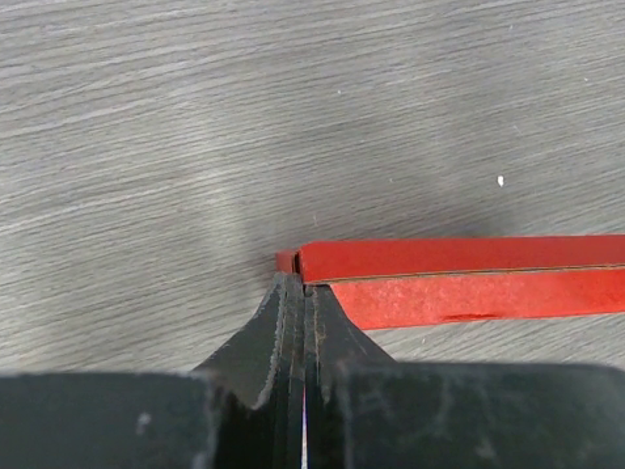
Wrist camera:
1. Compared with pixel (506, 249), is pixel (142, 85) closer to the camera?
No.
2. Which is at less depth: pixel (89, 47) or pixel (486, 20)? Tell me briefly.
It's pixel (89, 47).
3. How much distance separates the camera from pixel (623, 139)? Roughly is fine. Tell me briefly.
Depth: 287 mm.
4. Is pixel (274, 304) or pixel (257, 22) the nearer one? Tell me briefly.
Pixel (274, 304) is closer to the camera.
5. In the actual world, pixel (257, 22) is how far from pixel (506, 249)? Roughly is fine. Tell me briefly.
About 155 mm.
